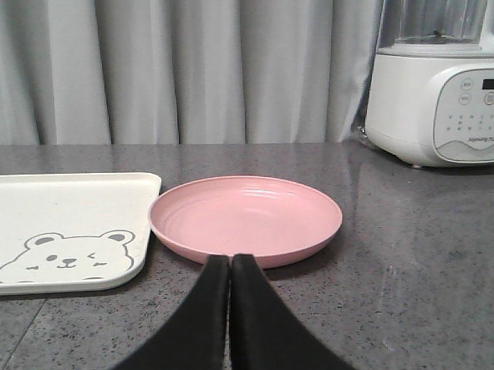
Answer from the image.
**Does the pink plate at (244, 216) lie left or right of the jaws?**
Right.

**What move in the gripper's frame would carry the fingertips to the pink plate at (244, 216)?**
Right: 1.8 cm, down: 13.3 cm, forward: 31.7 cm.

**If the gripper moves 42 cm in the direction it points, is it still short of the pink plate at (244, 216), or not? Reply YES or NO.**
NO.

